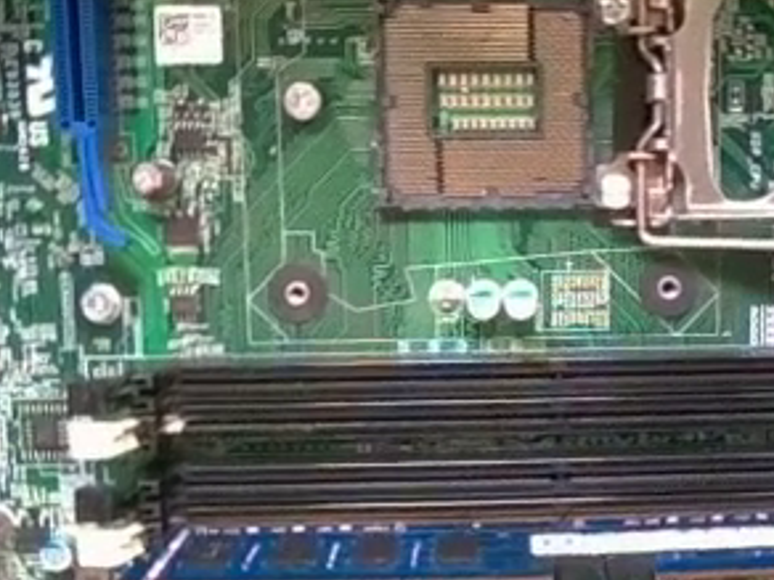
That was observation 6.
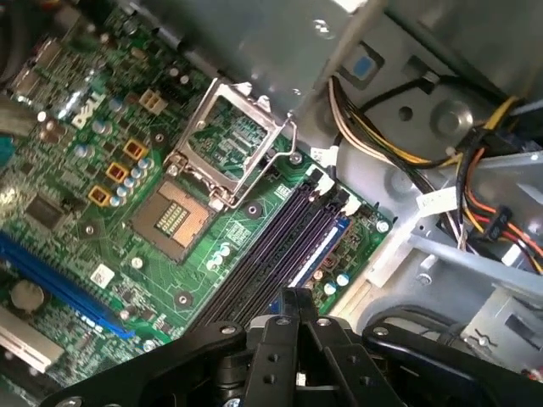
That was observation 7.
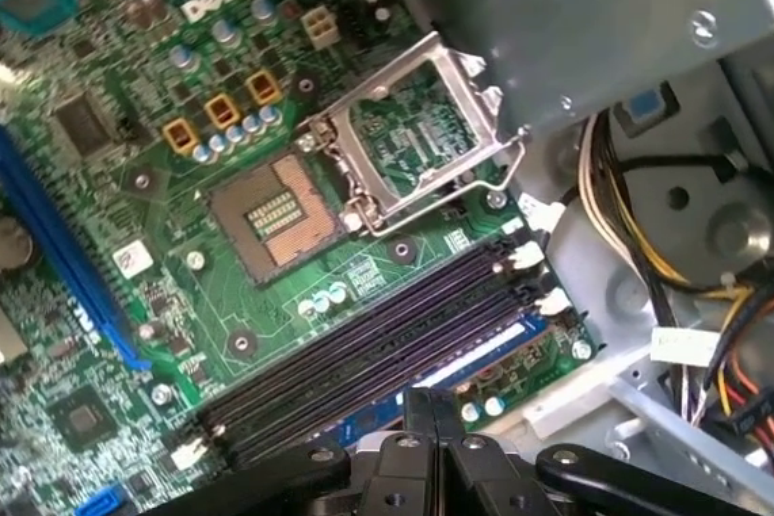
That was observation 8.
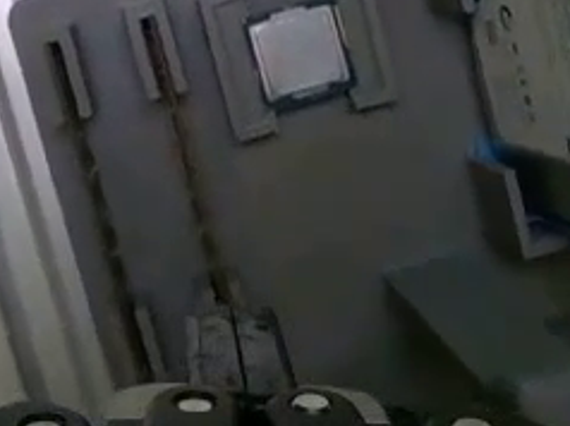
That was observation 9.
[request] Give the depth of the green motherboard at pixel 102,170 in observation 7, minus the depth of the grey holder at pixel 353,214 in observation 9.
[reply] -16.2 centimeters
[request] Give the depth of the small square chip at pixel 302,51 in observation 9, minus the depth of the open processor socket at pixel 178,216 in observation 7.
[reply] 14.2 centimeters
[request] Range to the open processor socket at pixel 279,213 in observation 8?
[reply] about 21.3 centimeters
